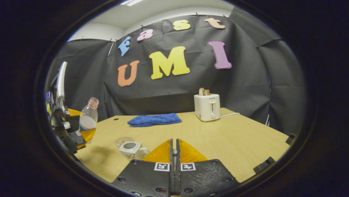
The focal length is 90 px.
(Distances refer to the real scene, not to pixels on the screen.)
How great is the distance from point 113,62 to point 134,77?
55.1 cm

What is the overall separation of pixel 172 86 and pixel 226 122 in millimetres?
522

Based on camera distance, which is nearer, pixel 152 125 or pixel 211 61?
pixel 152 125

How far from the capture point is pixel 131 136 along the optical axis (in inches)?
14.20

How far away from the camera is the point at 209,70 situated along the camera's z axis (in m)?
0.627

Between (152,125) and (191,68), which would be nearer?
(152,125)

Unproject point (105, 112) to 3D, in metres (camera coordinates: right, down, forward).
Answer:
(-0.924, 0.175, 0.875)

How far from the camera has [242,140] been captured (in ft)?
0.708

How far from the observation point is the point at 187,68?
0.688 meters

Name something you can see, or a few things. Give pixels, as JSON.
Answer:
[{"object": "bottle", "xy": [88, 117]}]

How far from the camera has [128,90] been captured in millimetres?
828

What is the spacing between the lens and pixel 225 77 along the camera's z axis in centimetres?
60.1

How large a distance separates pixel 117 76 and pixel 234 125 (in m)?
1.247

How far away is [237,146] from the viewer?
19.1 centimetres

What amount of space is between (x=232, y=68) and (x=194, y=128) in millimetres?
598

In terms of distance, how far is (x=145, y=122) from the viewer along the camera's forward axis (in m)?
0.514

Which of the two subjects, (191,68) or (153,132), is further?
(191,68)

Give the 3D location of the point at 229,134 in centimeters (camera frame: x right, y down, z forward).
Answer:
(21.8, 15.8, 28.3)
